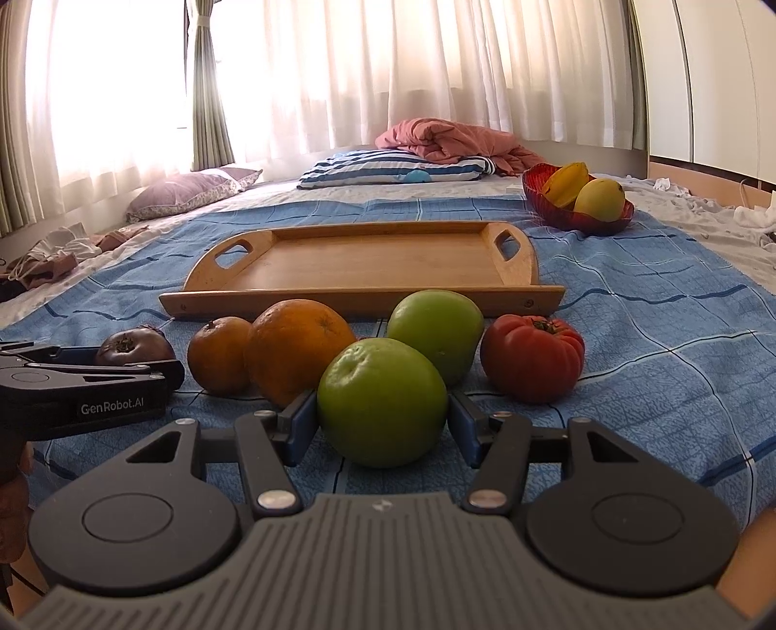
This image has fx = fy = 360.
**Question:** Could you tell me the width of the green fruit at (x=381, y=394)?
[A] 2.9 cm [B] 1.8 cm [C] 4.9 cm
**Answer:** C

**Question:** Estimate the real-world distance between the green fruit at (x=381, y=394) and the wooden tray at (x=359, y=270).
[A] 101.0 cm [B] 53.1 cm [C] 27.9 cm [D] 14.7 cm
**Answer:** C

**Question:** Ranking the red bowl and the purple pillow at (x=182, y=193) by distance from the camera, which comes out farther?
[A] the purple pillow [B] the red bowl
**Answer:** A

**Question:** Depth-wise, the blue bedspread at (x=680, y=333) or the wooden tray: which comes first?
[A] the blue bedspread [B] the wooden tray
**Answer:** A

